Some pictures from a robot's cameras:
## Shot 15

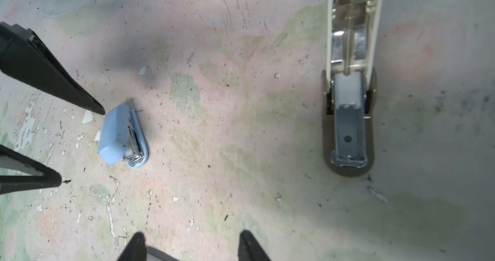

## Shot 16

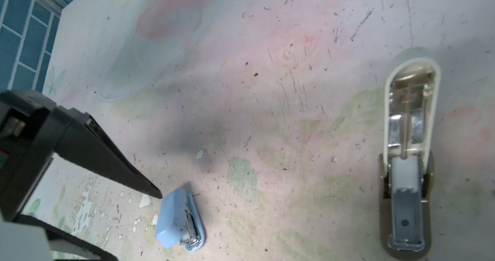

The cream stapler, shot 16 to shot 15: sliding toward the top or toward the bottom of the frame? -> toward the top
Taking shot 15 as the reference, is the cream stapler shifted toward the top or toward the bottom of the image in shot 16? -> toward the bottom
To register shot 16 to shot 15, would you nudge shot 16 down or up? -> up
